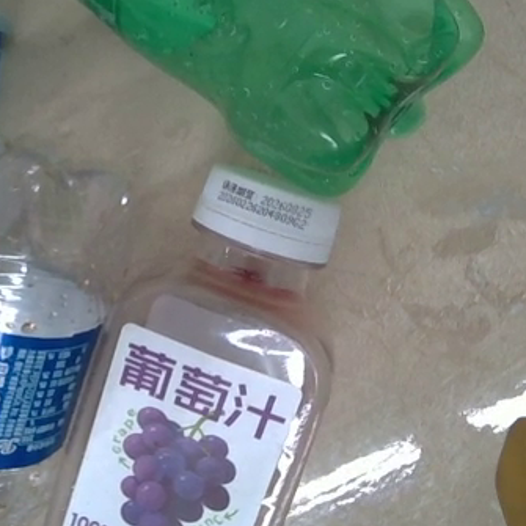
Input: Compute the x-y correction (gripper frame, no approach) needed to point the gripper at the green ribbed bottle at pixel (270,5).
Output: 1.7 cm to the right and 5.4 cm up
